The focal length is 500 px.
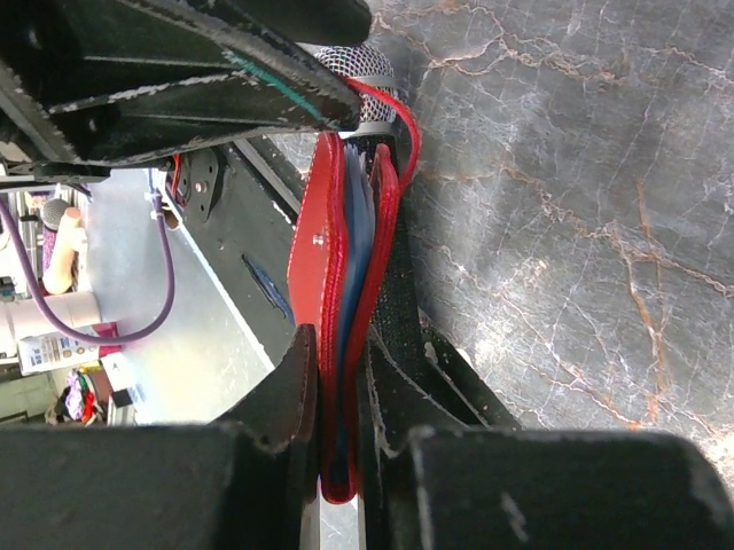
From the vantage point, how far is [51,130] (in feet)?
0.401

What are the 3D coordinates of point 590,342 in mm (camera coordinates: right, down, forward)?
(92, 28, 209)

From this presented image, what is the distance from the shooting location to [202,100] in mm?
132

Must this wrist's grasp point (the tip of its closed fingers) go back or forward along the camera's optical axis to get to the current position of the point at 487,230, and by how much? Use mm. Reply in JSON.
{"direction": "forward", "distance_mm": 87}

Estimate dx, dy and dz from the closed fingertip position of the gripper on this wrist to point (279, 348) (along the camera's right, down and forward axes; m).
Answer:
(-0.061, 0.041, 0.239)

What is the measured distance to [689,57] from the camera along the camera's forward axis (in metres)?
0.168

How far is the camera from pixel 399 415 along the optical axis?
0.266 feet

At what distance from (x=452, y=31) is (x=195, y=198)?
294 mm

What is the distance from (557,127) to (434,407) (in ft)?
0.523

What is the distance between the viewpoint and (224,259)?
43.2 cm

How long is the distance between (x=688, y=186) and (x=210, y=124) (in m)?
0.160

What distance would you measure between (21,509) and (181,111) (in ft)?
0.417

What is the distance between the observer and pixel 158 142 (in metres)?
0.142

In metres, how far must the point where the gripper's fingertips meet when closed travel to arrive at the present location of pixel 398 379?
0.053

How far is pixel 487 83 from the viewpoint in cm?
22.4

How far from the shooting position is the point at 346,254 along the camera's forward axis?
4.82 inches

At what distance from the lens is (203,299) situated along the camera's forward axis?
48.3cm

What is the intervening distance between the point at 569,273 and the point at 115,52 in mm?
181

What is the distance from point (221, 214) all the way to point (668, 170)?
339 mm

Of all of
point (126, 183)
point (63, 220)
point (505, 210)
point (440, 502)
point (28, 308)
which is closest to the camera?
point (440, 502)

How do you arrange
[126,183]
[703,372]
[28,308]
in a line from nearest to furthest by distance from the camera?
[703,372] < [126,183] < [28,308]

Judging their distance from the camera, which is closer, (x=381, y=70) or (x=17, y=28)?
(x=17, y=28)

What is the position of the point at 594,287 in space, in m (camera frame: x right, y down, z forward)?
(0.092, 0.005, 0.204)

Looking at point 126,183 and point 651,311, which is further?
point 126,183

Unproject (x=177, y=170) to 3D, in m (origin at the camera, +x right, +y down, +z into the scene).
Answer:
(-0.179, -0.099, 0.459)

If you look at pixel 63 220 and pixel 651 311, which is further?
pixel 63 220

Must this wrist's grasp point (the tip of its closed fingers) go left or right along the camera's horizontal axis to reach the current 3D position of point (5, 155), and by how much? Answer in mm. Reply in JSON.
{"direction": "left", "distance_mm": 93}
